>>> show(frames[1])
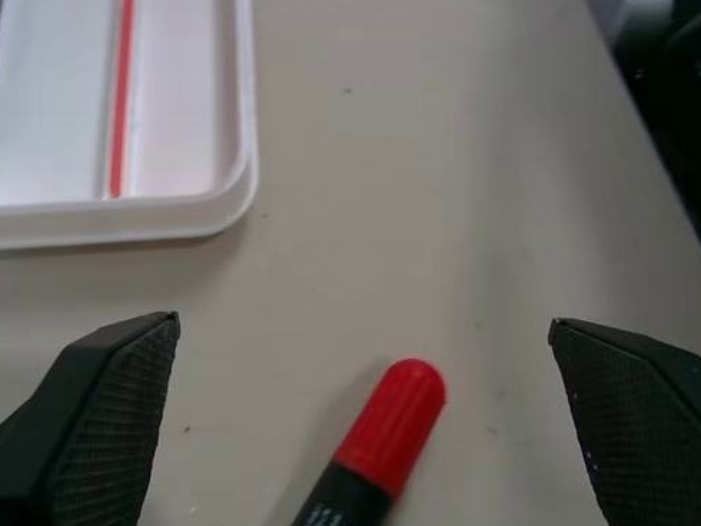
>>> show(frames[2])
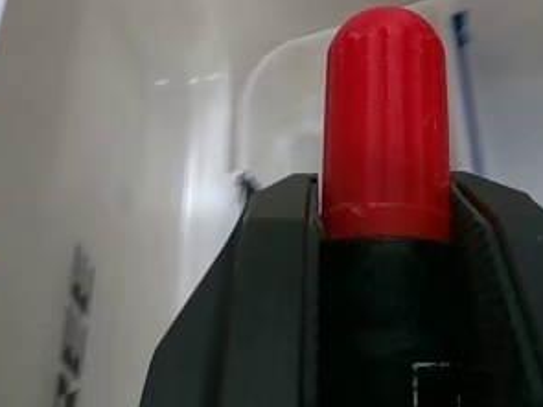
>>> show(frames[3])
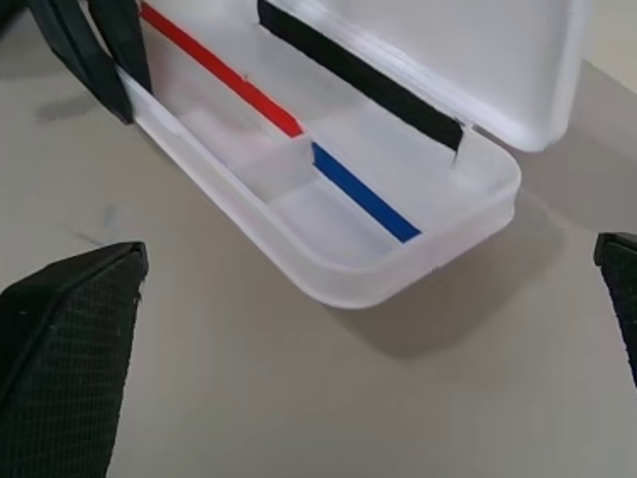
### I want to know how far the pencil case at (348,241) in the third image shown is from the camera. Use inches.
9.1 in.

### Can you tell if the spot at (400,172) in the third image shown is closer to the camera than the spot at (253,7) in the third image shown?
Yes.

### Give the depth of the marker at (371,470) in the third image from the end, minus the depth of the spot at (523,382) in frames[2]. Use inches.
2.4 in.

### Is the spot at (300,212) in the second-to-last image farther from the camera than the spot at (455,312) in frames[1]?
No.

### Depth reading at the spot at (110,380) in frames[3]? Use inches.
3.5 in.

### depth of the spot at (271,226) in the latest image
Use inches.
7.9 in.

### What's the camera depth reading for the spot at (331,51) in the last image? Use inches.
11.1 in.

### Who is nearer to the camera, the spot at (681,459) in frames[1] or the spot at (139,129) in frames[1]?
The spot at (681,459) in frames[1].

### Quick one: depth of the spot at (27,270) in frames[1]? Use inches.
6.0 in.

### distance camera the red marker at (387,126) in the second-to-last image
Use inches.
3.5 in.

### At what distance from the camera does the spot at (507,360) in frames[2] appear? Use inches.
2.6 in.

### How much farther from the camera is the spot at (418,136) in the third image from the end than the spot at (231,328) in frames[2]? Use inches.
4.4 in.

